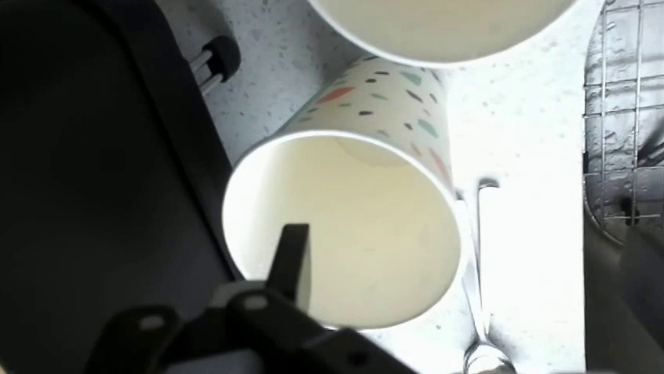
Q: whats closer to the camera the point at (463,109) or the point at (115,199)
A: the point at (115,199)
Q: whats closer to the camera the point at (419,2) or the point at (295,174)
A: the point at (419,2)
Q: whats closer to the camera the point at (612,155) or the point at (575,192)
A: the point at (575,192)
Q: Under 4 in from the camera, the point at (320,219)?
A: no
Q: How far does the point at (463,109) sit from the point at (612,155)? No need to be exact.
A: 12 in
